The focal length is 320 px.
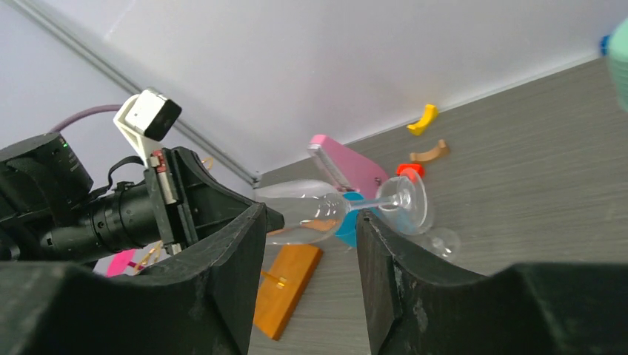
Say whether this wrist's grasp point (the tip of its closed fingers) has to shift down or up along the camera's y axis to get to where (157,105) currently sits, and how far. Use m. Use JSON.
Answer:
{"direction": "up", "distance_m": 0.084}

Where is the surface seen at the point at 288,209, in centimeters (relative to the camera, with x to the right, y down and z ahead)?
(-2.7, 3.1, 32.1)

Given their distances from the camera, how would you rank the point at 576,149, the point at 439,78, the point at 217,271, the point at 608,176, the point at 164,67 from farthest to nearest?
1. the point at 164,67
2. the point at 439,78
3. the point at 576,149
4. the point at 608,176
5. the point at 217,271

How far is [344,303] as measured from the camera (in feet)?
2.032

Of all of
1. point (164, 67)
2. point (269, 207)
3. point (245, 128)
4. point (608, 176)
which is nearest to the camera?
point (269, 207)

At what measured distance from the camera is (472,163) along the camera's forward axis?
61.9 cm

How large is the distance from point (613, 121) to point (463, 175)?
0.763 ft

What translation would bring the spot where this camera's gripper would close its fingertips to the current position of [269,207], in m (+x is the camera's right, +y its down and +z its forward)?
(-0.044, 0.012, 0.173)

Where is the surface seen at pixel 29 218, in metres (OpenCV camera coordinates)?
(-0.238, 0.033, 0.264)

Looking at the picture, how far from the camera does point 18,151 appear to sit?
0.248 meters

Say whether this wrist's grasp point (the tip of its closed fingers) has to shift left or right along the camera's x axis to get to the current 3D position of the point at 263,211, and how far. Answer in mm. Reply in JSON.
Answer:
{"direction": "left", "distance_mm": 21}

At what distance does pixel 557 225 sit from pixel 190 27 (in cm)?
82.0

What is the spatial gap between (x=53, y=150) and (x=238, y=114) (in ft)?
2.299

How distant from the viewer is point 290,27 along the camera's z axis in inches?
27.21

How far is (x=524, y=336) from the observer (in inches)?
1.42

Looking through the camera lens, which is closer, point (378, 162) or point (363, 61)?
point (363, 61)

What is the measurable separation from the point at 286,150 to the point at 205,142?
275mm

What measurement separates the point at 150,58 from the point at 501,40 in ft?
2.723

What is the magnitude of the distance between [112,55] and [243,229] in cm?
97.4

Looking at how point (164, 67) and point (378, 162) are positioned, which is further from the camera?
point (164, 67)

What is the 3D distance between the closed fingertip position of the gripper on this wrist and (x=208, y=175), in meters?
0.190

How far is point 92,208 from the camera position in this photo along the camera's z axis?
283 mm

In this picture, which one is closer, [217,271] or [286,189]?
[217,271]

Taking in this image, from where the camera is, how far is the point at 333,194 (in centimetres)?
33.2

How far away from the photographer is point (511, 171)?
0.559 m

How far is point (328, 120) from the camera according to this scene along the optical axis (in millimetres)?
889

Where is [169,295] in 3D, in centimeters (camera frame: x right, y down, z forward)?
(-2.4, 1.9, 5.3)
